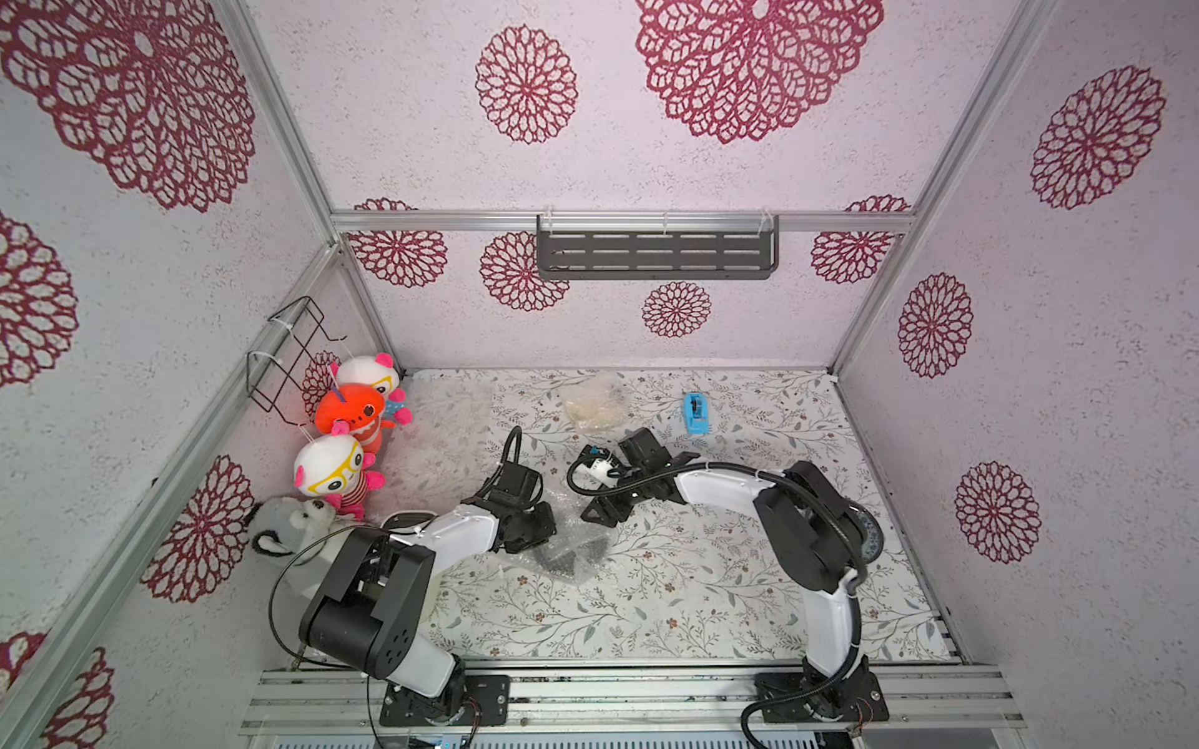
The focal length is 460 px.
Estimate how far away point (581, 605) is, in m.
0.858
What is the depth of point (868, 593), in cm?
87.3
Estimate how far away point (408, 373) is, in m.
1.257
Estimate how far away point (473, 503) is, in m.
0.688
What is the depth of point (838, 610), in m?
0.576
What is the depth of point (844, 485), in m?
1.023
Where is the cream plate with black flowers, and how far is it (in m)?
(593, 401), 1.117 m
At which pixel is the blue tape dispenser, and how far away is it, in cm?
(697, 407), 110.7 cm
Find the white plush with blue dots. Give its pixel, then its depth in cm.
(378, 372), 95.9 cm
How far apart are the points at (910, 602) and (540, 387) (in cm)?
91.0
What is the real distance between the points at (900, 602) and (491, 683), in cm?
75.3
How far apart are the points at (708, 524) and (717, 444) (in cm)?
21.8
